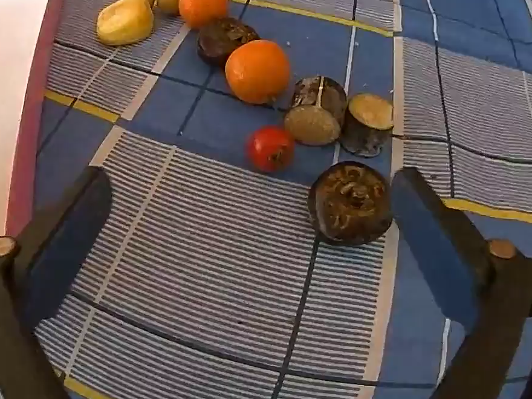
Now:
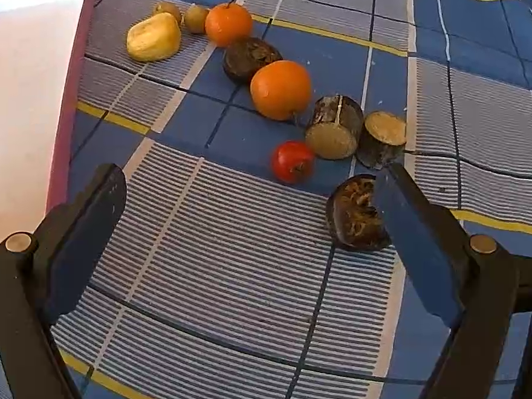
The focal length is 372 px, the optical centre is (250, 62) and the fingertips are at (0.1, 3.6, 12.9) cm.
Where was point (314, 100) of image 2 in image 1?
[294, 82]
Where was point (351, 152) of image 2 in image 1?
[334, 137]
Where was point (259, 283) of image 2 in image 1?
[237, 281]
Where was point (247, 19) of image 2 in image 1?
out of view
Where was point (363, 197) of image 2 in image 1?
[348, 187]
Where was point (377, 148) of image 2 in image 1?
[362, 133]
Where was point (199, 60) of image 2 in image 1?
[173, 43]
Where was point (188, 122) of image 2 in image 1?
[160, 108]
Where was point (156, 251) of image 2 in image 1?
[126, 248]
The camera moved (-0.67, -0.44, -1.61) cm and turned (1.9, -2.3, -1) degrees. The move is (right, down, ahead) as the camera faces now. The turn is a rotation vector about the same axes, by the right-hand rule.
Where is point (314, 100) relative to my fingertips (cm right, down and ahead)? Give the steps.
In image 1: (294, 82)
Lens distortion: small
Without the rotation = (294, 82) rotated by (-1.9, 2.3, 1) degrees = (309, 95)
Parallax in x = 309 - 314 = -5 px, too small to triangulate
Estimated depth ~ 27.4 cm
Right of the camera = (x - centre x) * depth / focal length = (314 - 250) * 27.4 / 372 = 4.7 cm
Down from the camera = (y - centre y) * depth / focal length = (100 - 62) * 27.4 / 372 = 2.8 cm
Offset = (right, down, depth) - fingertips = (4.7, 2.8, 27.4) - (0.1, 3.6, 12.9) = (4.6, -0.8, 14.5) cm
If I closed now, would that point be between the fingertips? no
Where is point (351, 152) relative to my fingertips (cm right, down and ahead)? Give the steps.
In image 1: (334, 137)
Lens distortion: small
Without the rotation = (334, 137) rotated by (-1.9, 2.3, 1) degrees = (349, 152)
Parallax in x = 349 - 351 = -2 px, too small to triangulate
Estimated depth ~ 22.7 cm
Right of the camera ~ 6.4 cm
Down from the camera ~ 5.7 cm
Offset = (right, down, depth) - fingertips = (6.4, 5.7, 22.7) - (0.1, 3.6, 12.9) = (6.3, 2.1, 9.8) cm
If I closed now, would that point be between the fingertips? no
